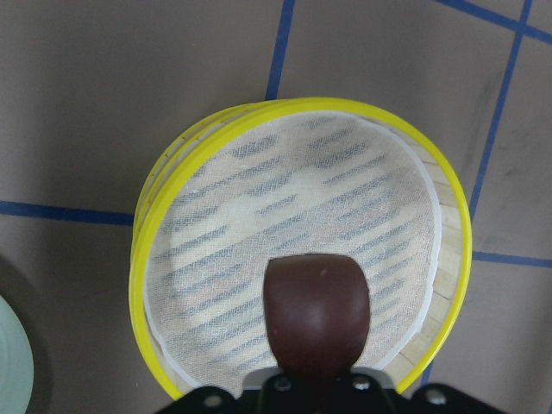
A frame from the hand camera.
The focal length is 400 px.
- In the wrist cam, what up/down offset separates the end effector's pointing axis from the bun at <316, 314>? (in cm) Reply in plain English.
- In gripper coordinates, the vertical delta from the gripper's pointing axis to the bun at <316, 314> is 2.7 centimetres up.
